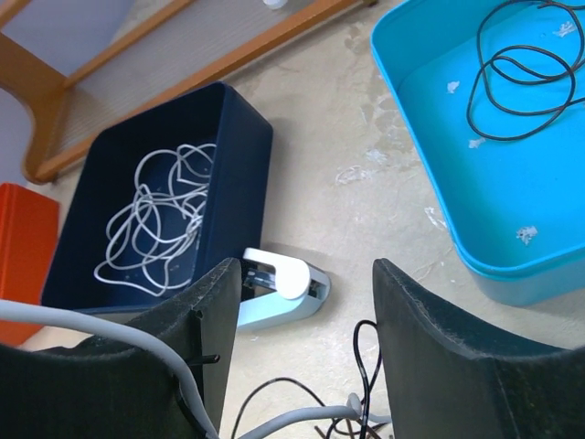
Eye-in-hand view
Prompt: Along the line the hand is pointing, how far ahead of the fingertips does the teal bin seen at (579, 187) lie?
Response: The along-axis distance from the fingertips to the teal bin works out to 64 mm.

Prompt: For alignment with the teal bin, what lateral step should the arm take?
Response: The side-to-side move that centers the gripper on the teal bin is 144 mm to the right.

